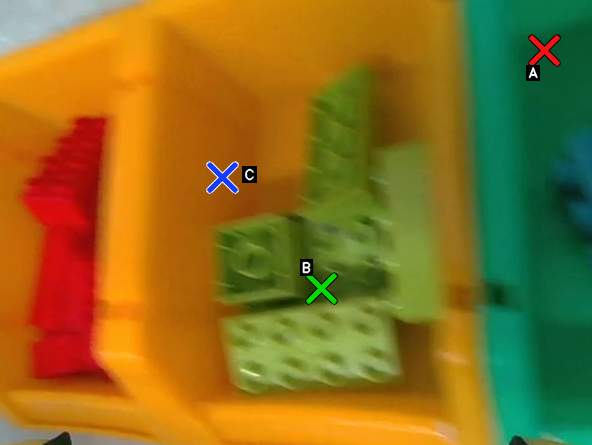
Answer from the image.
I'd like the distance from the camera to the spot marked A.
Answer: 0.215 meters
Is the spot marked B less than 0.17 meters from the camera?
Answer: no
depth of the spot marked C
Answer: 0.237 meters
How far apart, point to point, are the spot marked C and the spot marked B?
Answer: 0.066 meters
